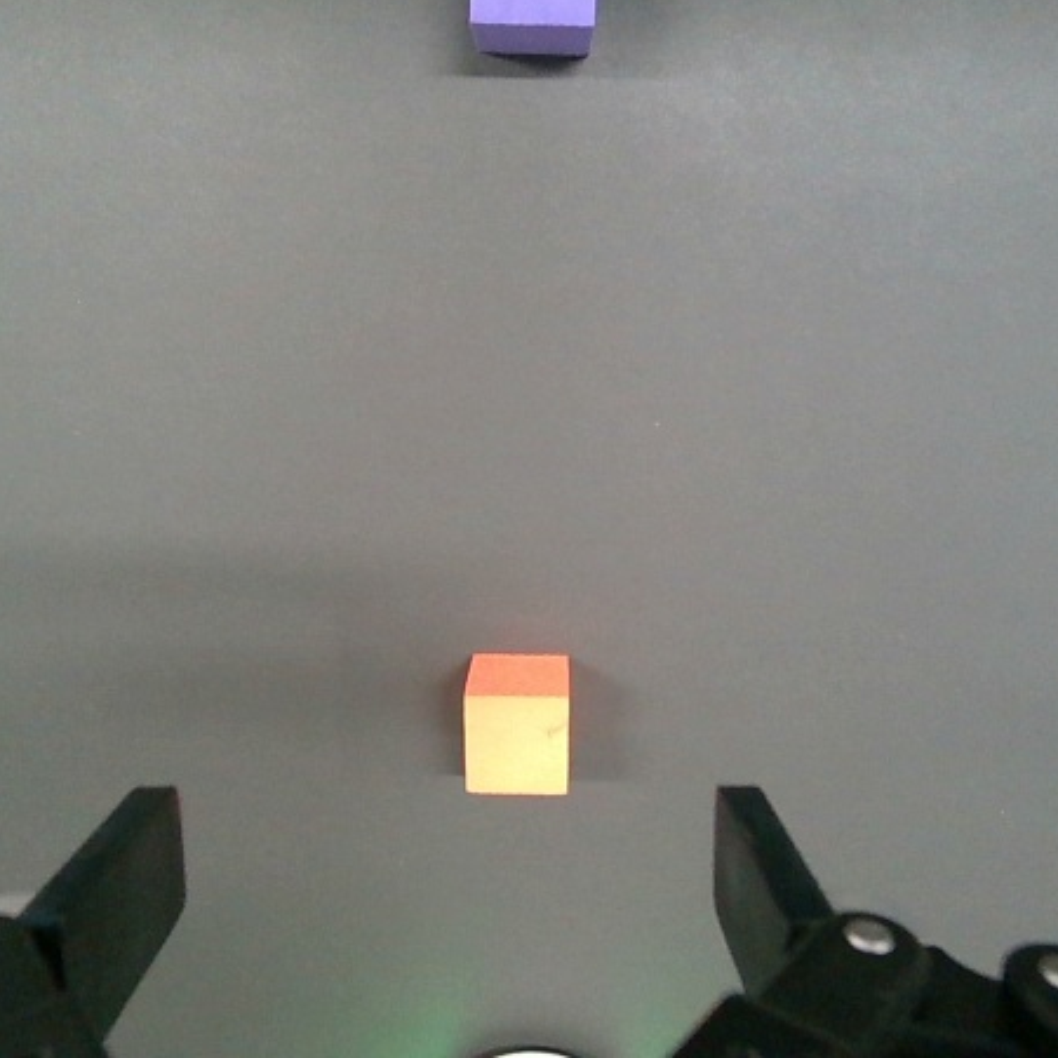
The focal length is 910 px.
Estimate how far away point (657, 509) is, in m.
0.551
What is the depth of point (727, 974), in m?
0.616
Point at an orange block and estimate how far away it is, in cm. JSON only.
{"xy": [518, 725], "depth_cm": 52.8}
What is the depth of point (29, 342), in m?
0.553
